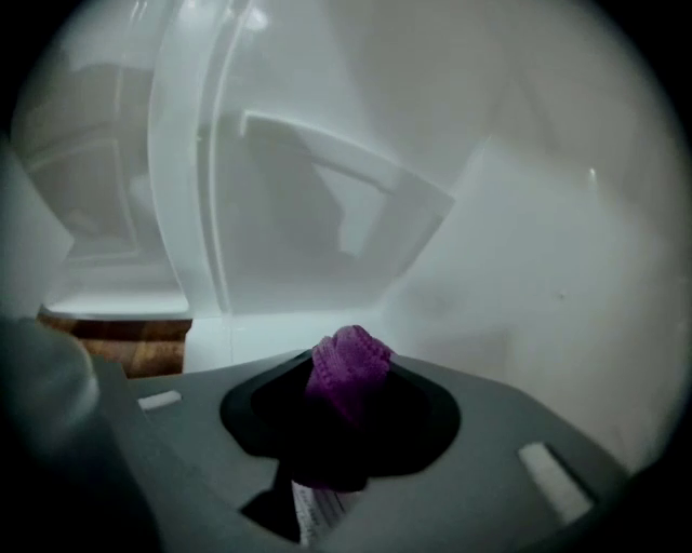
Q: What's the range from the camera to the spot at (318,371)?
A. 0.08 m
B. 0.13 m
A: A
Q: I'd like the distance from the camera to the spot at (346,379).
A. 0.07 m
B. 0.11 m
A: A
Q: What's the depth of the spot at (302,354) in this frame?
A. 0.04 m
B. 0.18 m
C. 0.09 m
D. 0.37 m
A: C
